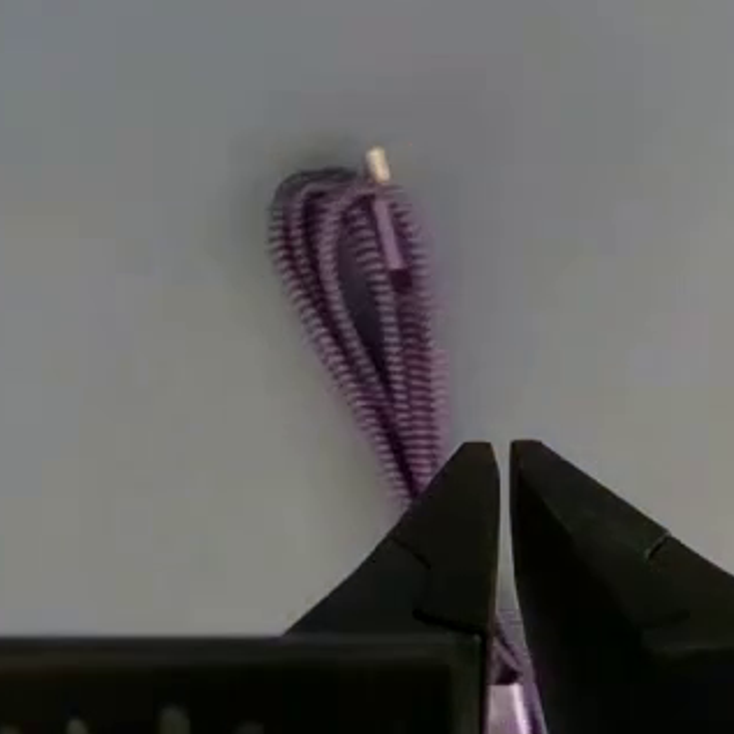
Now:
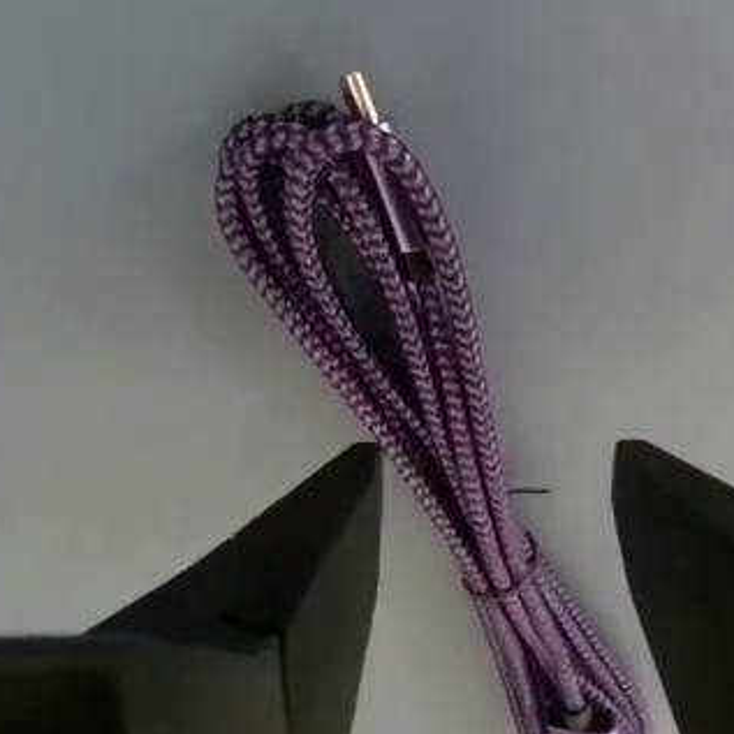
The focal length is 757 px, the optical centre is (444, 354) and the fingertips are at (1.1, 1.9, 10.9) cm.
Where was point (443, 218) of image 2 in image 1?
[424, 244]
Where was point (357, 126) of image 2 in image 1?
[374, 180]
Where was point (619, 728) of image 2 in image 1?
[518, 681]
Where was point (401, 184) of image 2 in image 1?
[399, 219]
